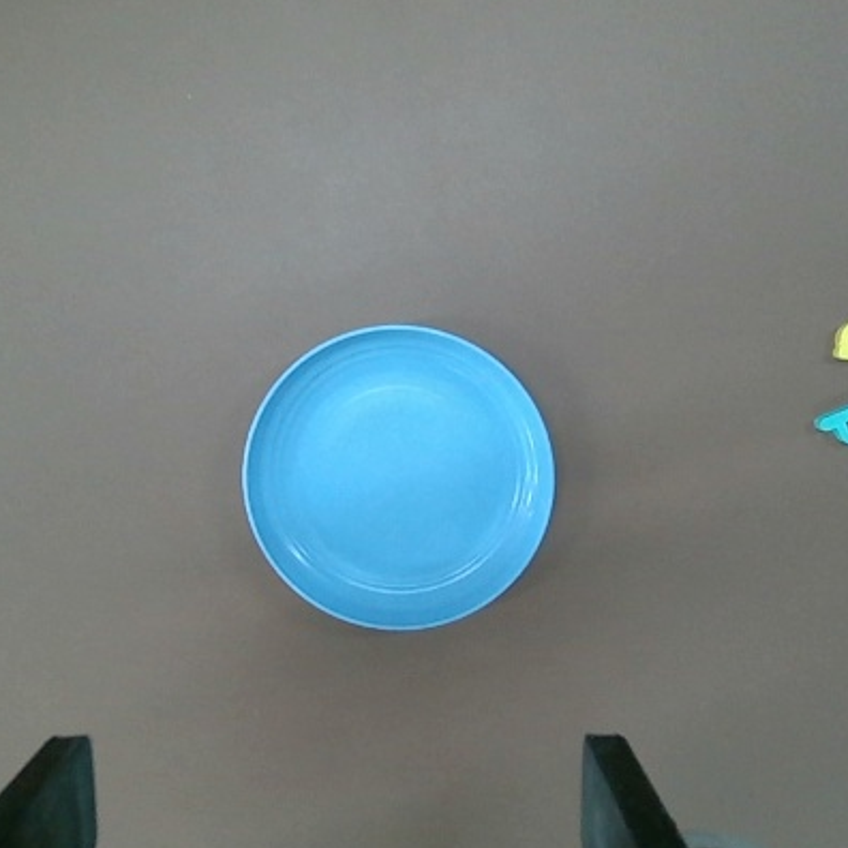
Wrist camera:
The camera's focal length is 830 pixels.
(1) fingertips to the blue plate @ 399,480, full move in tool frame pls
Solution: Right 1.4 cm, up 0.2 cm, forward 38.3 cm.
